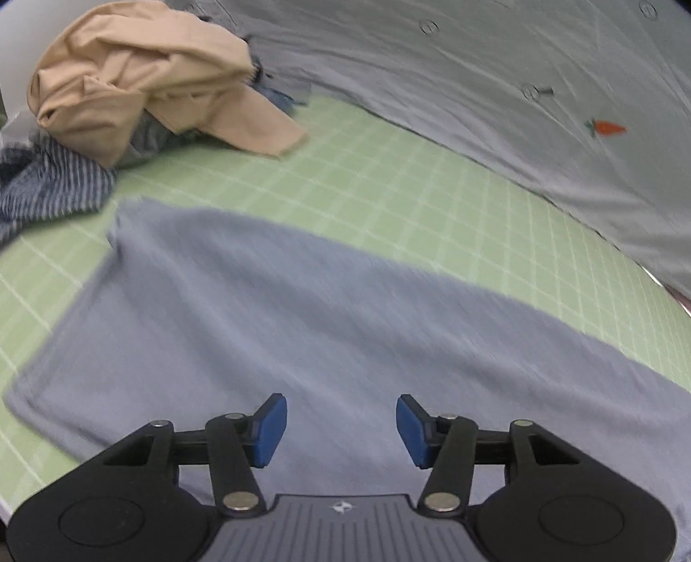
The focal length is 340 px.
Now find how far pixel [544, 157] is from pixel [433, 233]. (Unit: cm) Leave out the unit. 31.5
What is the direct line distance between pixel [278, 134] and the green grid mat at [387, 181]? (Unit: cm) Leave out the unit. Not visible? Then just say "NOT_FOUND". 14.8
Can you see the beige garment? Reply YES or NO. YES
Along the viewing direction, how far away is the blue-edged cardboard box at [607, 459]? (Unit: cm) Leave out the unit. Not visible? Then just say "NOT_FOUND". NOT_FOUND
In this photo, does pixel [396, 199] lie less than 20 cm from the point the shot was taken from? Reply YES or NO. NO
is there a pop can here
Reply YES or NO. NO
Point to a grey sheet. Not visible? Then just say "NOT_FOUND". [501, 80]
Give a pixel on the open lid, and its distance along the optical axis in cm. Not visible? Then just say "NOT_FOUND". NOT_FOUND
